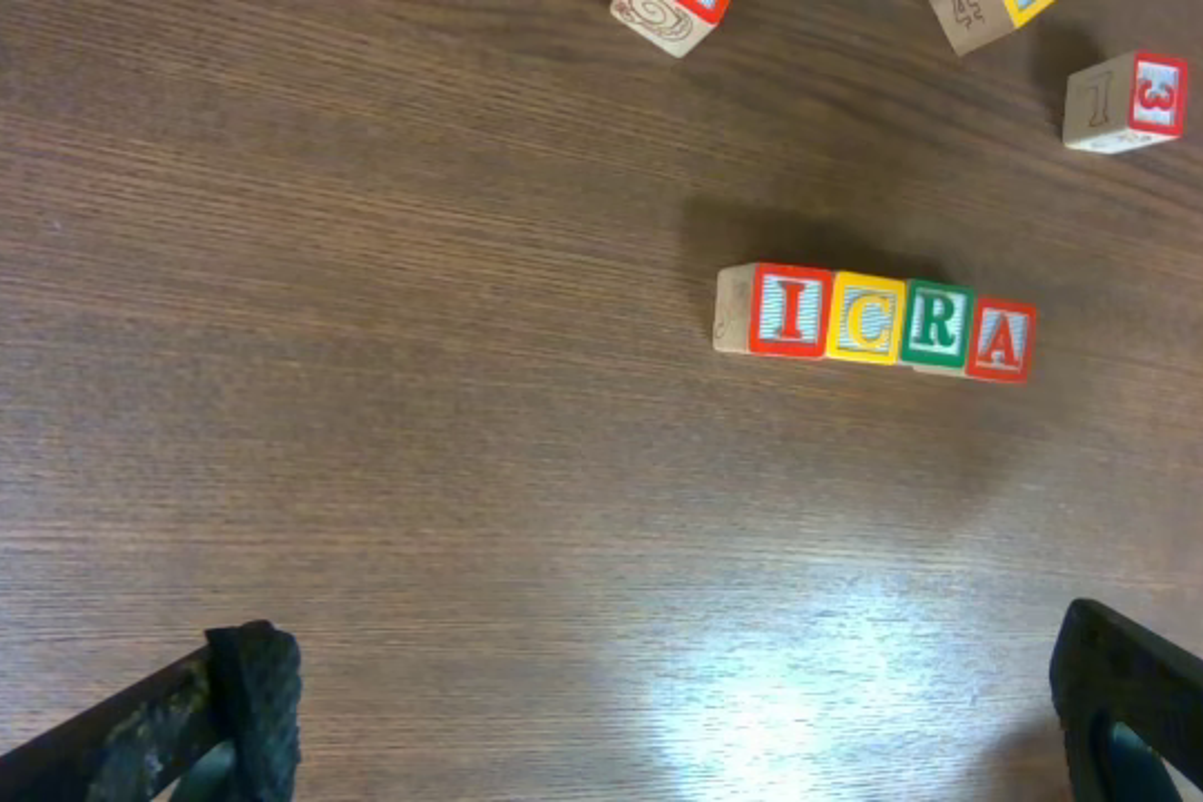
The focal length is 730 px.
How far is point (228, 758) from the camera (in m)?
0.076
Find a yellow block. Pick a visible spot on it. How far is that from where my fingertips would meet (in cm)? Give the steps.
Where the fingertips would meet: pixel (647, 658), depth ≈ 9.5 cm
Yellow block: pixel (867, 299), depth ≈ 25.2 cm
Forward = object depth − fingertip depth = 25.2 − 9.5 = 15.7 cm
Right of the fingertips ≈ 7.5 cm
Down from the fingertips ≈ -6.9 cm
Total distance = √(forward² + right² + down²) = √(15.7² + 7.5² + (-6.9)²) = 18.7 cm
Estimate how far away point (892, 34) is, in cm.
27.8
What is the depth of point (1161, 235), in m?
0.334
